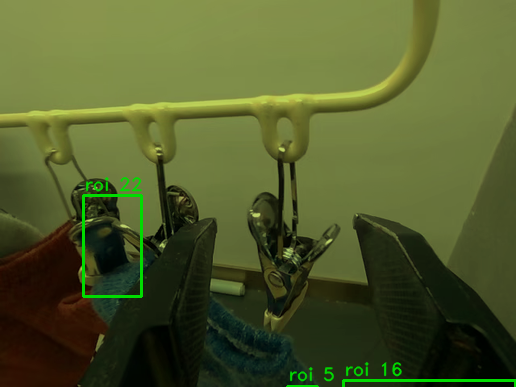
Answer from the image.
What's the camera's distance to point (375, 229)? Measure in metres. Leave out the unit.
0.090

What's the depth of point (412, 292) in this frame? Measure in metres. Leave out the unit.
0.069

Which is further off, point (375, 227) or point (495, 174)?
point (495, 174)

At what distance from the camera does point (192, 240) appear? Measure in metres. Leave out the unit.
0.082

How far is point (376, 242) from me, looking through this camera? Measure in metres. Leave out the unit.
0.089

